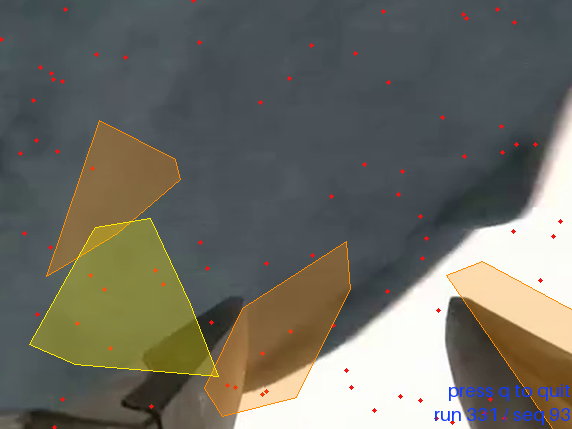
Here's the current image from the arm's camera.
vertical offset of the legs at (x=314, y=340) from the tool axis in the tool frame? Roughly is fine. 5 centimetres down in the tool frame.
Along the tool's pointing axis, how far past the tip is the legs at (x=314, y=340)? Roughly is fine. 7 centimetres ahead.
